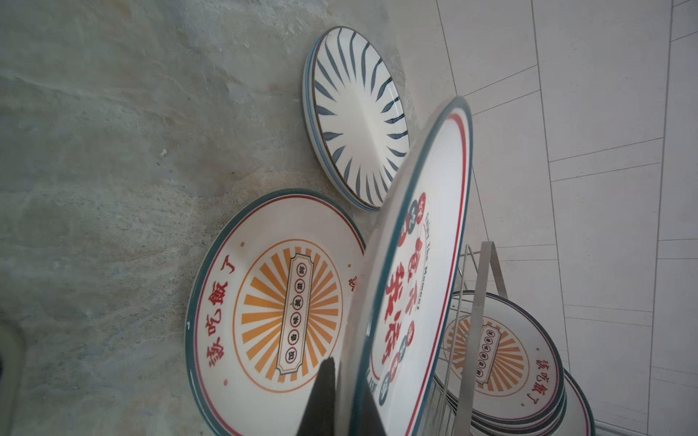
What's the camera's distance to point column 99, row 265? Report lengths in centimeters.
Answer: around 13.4 centimeters
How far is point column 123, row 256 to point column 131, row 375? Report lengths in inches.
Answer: around 2.5 inches
